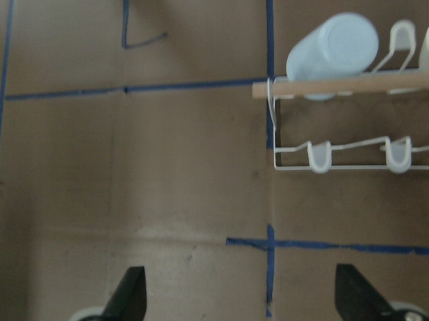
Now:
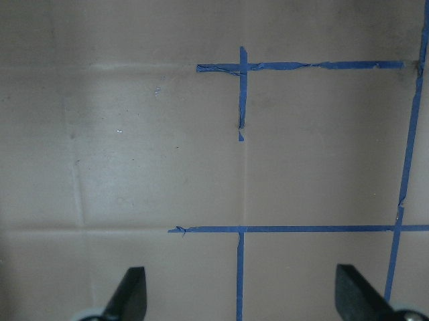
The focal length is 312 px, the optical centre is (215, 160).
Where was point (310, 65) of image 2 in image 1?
[339, 246]
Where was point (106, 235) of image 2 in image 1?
out of view
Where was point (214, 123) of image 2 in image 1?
[242, 297]
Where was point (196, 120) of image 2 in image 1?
[224, 292]
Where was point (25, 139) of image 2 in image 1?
[72, 293]
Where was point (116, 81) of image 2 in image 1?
[154, 248]
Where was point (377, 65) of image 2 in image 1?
[414, 251]
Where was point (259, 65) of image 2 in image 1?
[286, 243]
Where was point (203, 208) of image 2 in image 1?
out of view
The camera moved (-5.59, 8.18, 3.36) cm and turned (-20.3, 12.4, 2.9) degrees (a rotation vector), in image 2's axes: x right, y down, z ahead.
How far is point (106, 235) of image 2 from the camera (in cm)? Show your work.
Same point in image 1: out of view, so can't triangulate
Depth: about 48.8 cm
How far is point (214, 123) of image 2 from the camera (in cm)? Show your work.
Same point in image 1: (242, 297)
Lens distortion: small
Corrected for the turn = (242, 297) rotated by (20.3, -12.4, -2.9) degrees = (178, 179)
Parallax in y = 179 - 123 = 56 px
Pixels from centre = 179 - 160 = 19 px
Depth = (focal length * move down - pixels from centre * move ahead) / parallax = (312 * 8.18 - 19 * 3.36) / 56 = (2552.16 - 63.84) / 56 = 2488.32 / 56 = 44.4 cm
